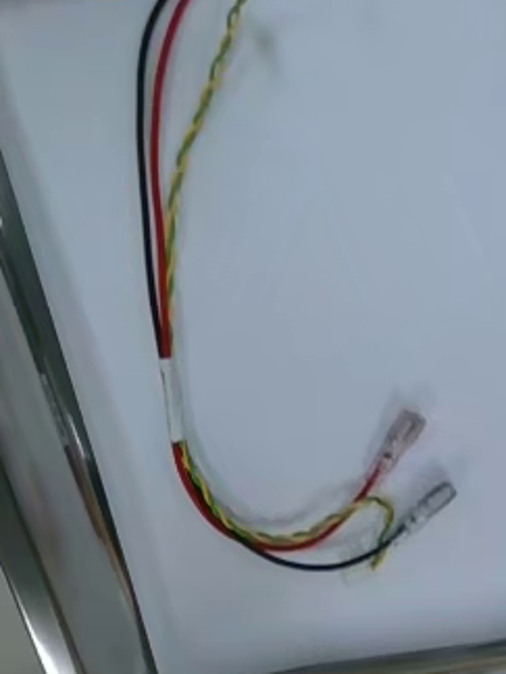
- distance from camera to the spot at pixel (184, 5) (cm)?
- Approximately 20.7 cm.
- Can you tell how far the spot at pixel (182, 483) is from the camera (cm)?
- Approximately 23.1 cm.
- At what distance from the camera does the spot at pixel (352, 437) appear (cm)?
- Approximately 22.2 cm.
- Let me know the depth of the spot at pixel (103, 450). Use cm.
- Approximately 23.3 cm.
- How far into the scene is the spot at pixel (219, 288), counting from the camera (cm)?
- Approximately 21.9 cm.
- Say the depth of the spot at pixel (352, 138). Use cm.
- Approximately 20.8 cm.
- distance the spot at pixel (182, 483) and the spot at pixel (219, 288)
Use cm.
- Approximately 5.7 cm.
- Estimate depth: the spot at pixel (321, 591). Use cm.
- Approximately 23.2 cm.
